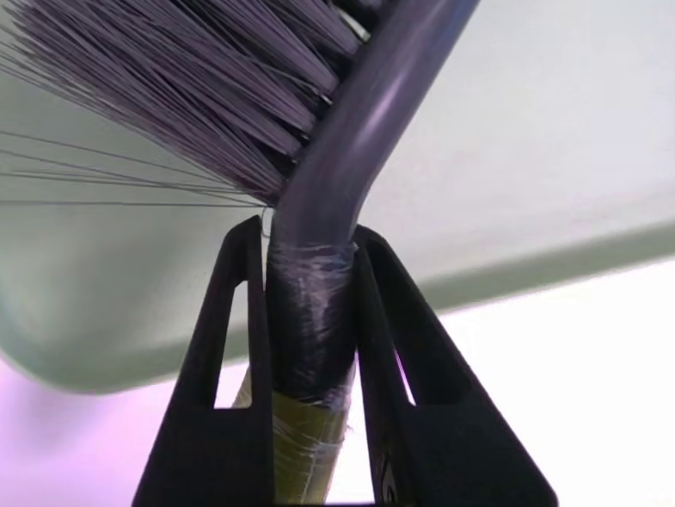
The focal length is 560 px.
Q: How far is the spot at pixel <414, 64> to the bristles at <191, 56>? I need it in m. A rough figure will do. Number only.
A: 0.04
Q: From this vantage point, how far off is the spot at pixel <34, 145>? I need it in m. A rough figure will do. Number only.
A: 0.15
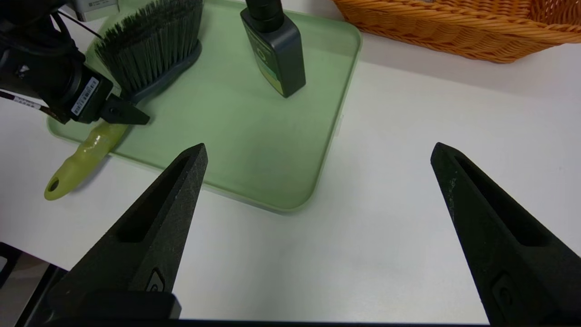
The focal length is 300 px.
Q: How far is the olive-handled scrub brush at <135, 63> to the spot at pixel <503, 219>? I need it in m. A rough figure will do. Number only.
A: 0.39
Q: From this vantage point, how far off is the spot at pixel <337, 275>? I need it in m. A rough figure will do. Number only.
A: 0.31
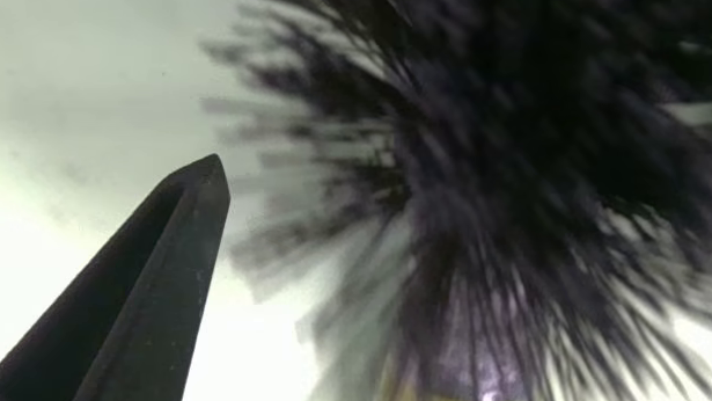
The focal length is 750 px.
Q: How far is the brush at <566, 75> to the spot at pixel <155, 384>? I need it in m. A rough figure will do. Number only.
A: 0.07
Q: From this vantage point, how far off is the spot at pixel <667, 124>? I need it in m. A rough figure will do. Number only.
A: 0.12
